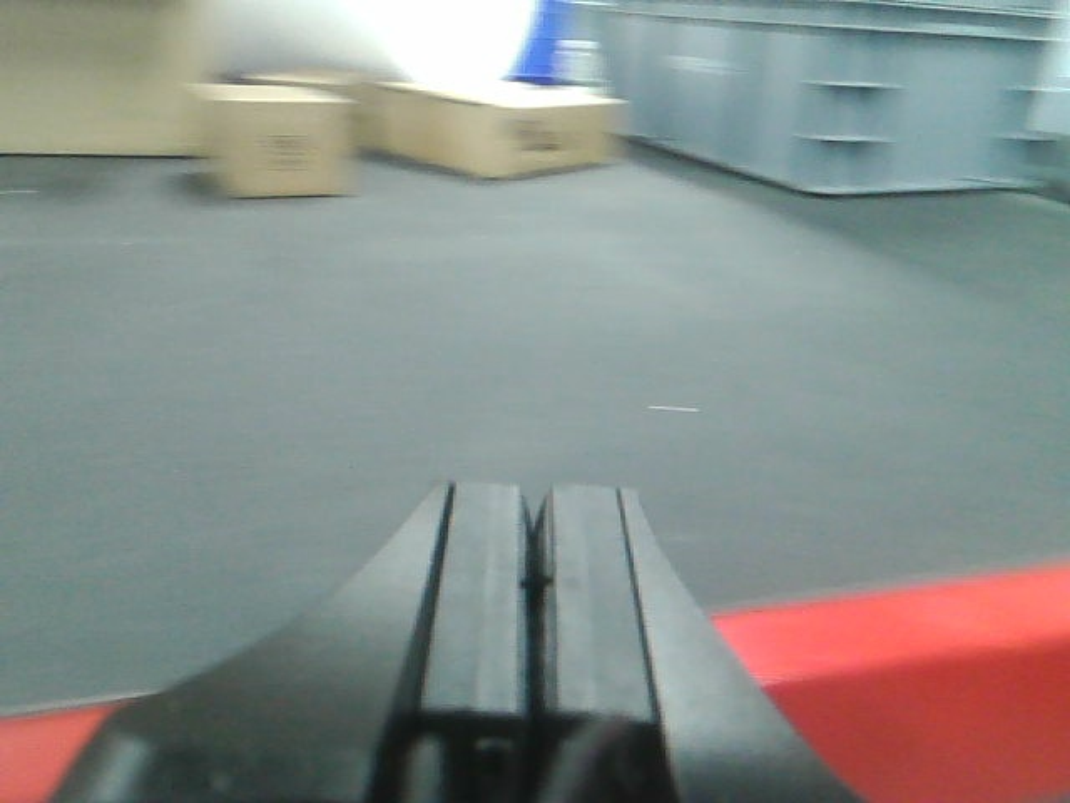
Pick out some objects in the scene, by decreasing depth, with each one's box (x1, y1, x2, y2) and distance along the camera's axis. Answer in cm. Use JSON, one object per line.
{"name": "cardboard box", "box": [241, 70, 381, 152], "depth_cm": 96.1}
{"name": "cardboard box", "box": [378, 82, 624, 177], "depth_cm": 94.9}
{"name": "gray plastic crate", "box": [582, 0, 1057, 194], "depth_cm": 93.9}
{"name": "cardboard box", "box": [0, 0, 209, 156], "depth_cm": 89.9}
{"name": "cardboard box", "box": [194, 84, 353, 197], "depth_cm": 83.4}

